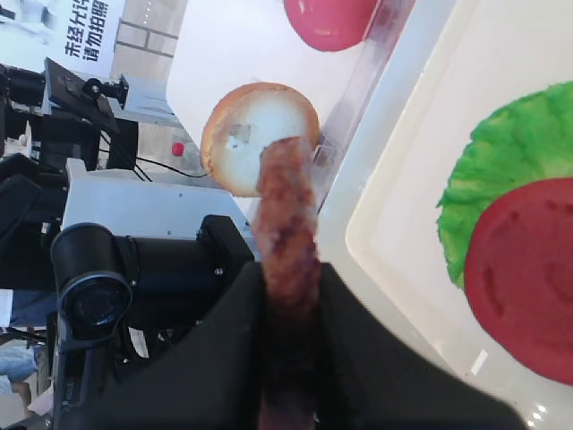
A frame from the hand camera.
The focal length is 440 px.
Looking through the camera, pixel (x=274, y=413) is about 9.9 centimetres away.
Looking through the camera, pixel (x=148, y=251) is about 45.2 centimetres away.
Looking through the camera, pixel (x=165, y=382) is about 6.4 centimetres away.
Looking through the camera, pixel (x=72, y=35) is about 249.7 centimetres away.
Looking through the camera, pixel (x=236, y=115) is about 31.4 centimetres away.
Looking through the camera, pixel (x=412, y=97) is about 29.2 centimetres away.
